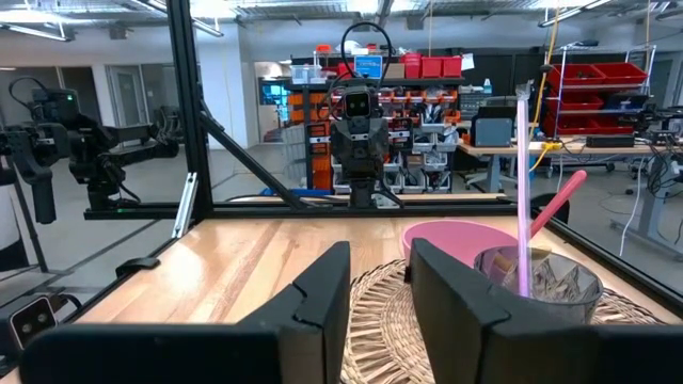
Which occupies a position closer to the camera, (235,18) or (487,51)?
(487,51)

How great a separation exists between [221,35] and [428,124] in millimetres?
4063

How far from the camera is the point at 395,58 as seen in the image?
89.16 inches

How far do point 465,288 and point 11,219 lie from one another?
9.971ft

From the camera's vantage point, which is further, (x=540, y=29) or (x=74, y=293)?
(x=540, y=29)

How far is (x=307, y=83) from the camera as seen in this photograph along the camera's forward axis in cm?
277.3

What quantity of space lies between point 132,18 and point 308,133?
153.26 inches

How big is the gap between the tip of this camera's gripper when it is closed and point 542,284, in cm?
24.8

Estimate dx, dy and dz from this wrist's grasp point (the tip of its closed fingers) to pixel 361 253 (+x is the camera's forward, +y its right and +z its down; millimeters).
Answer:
(481, 20, 82)

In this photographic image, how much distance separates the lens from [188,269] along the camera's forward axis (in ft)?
1.80

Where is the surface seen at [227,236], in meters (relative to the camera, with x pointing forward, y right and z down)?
(0.681, -0.228, 0.083)

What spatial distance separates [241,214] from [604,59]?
5507 mm

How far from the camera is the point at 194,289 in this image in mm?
489

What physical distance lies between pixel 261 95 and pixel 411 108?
3.50 m

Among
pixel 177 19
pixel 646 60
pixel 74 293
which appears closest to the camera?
pixel 177 19

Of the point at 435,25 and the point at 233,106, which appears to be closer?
the point at 435,25

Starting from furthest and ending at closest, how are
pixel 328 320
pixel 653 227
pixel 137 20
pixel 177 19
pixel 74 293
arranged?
pixel 137 20, pixel 653 227, pixel 74 293, pixel 177 19, pixel 328 320

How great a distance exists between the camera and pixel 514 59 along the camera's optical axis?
453.4 cm

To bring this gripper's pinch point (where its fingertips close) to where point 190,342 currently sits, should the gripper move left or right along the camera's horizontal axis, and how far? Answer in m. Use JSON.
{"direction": "left", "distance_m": 0.026}

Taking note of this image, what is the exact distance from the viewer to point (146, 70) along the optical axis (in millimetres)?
4886

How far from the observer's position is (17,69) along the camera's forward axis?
4860mm

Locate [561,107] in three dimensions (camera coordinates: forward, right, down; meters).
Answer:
(3.694, 2.354, -0.937)

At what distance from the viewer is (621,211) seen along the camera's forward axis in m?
3.17

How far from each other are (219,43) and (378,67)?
3.67 metres

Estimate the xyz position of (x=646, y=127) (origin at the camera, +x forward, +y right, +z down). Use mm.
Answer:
(2794, 2471, -545)

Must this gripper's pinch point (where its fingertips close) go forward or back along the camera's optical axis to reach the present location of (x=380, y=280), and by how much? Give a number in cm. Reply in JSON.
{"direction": "forward", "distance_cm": 38.3}

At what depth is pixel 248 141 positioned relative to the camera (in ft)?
17.20
